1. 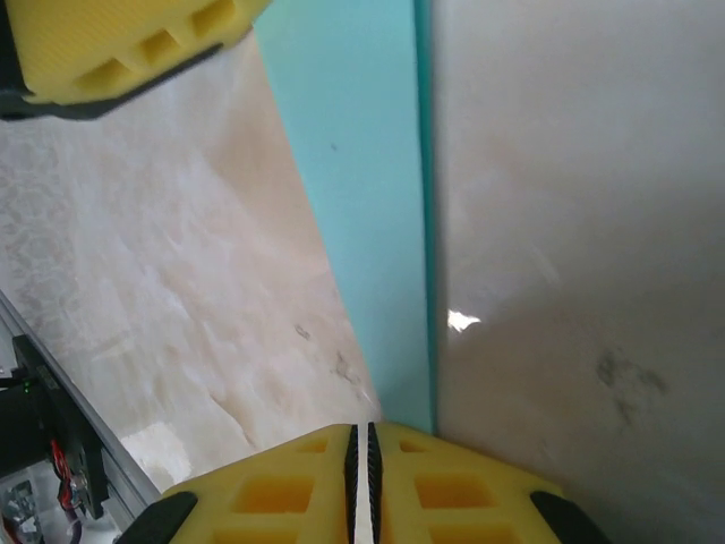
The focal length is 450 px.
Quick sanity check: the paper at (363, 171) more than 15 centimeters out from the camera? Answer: No
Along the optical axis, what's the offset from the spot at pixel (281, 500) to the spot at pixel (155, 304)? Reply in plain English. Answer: Close to 9.8 centimeters.
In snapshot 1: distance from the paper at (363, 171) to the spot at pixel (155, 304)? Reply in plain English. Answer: They're about 12.1 centimeters apart.
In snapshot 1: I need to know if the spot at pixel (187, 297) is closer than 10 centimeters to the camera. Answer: No
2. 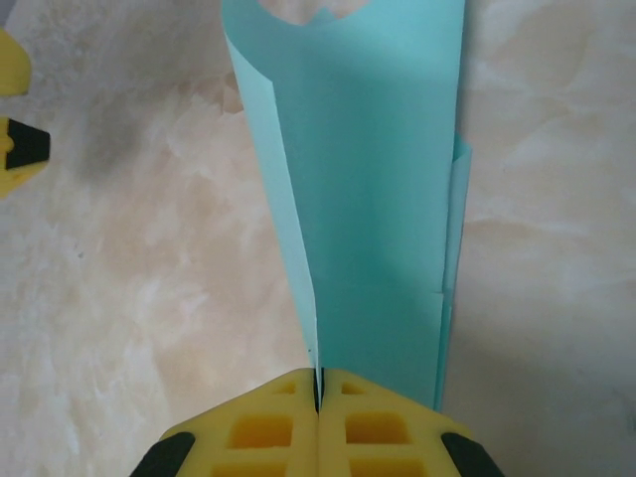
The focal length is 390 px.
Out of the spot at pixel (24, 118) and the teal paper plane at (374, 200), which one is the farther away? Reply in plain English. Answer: The spot at pixel (24, 118) is the more distant one.
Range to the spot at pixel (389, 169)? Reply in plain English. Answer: Somewhere near 11.3 centimeters.
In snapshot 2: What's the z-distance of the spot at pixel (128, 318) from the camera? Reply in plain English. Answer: 16.6 centimeters from the camera.
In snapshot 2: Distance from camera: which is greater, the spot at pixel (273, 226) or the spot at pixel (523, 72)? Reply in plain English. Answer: I'd go with the spot at pixel (273, 226).
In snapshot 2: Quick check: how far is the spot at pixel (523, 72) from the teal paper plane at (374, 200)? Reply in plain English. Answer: That's roughly 5.1 centimeters.
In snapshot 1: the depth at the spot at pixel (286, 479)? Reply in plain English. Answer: Looks like 7.0 centimeters.
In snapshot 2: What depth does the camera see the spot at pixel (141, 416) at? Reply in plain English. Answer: Its depth is about 14.4 centimeters.
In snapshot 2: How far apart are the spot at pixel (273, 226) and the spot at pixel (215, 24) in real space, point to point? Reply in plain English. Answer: 12.7 centimeters
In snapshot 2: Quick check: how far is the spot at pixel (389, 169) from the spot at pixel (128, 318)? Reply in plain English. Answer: Looks like 12.6 centimeters.
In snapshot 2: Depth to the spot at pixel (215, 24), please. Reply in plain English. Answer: Estimated at 19.5 centimeters.
